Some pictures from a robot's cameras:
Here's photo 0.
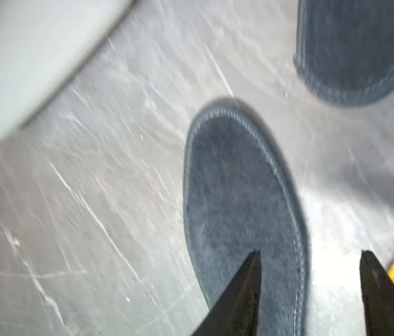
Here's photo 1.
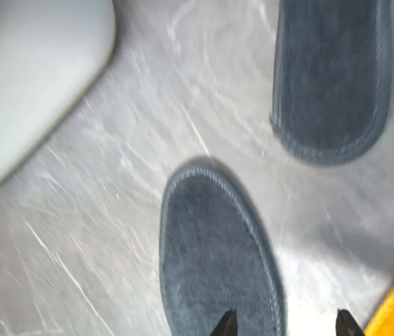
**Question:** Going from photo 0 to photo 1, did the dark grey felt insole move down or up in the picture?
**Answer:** down

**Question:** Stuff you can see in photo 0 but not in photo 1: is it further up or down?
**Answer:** down

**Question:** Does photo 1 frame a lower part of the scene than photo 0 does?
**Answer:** no

